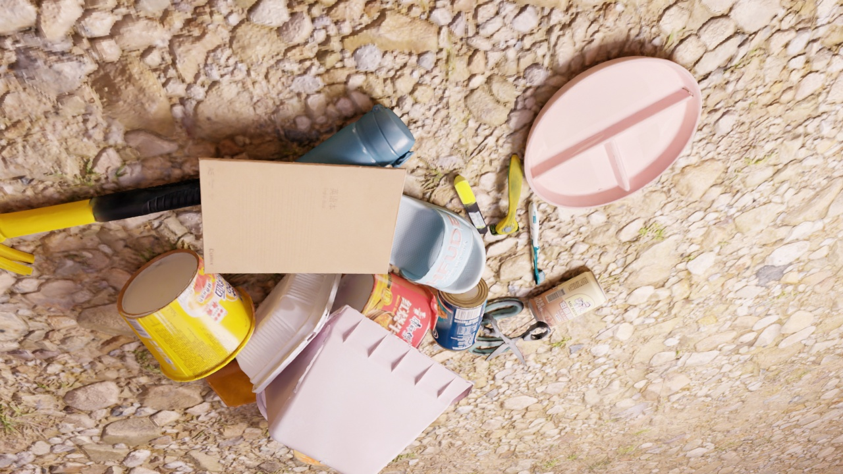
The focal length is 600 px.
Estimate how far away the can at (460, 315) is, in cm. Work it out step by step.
Edge pixels: (482, 279), (442, 347)
True span across the line of sight ≈ 11.9 cm
Span in the image = √((482 - 442)² + (347 - 279)²) = 79 px
Depth = focal length × true span / span in the image = 600 × 11.9 / 79 = 90.4 cm
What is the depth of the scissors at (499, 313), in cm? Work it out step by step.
Edge pixels: (511, 296), (475, 354)
True span across the line of sight ≈ 11.7 cm
Span in the image = √((511 - 475)² + (354 - 296)²) = 68 px
Depth = focal length × true span / span in the image = 600 × 11.7 / 68 = 103.2 cm
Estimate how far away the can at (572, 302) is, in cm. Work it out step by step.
Edge pixels: (534, 317), (599, 284)
True span across the line of sight ≈ 11.8 cm
Span in the image = √((599 - 534)² + (317 - 284)²) = 73 px
Depth = focal length × true span / span in the image = 600 × 11.8 / 73 = 97.0 cm
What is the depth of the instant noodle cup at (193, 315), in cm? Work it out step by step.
Edge pixels: (150, 260), (228, 363)
True span across the line of sight ≈ 15.8 cm
Span in the image = √((228 - 150)² + (363 - 260)²) = 129 px
Depth = focal length × true span / span in the image = 600 × 15.8 / 129 = 73.5 cm
